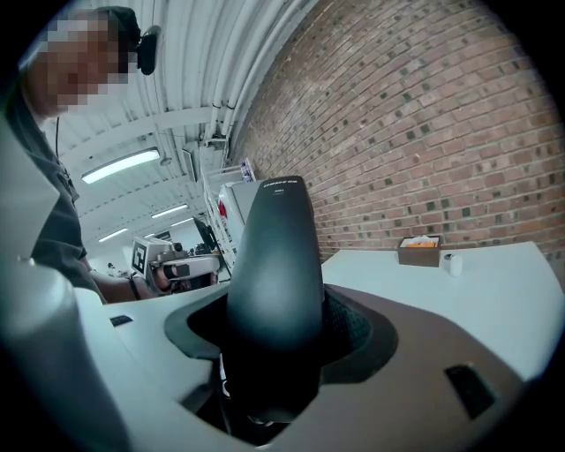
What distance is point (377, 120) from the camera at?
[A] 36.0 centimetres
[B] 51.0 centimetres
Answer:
B
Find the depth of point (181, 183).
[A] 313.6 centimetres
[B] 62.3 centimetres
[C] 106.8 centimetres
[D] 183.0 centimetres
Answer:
A
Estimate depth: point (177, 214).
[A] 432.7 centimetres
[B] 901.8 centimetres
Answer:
A
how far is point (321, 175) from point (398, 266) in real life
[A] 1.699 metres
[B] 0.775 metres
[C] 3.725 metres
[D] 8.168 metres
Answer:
B
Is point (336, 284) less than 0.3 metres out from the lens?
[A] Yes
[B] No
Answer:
B
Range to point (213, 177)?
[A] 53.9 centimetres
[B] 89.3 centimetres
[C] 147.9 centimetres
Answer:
C
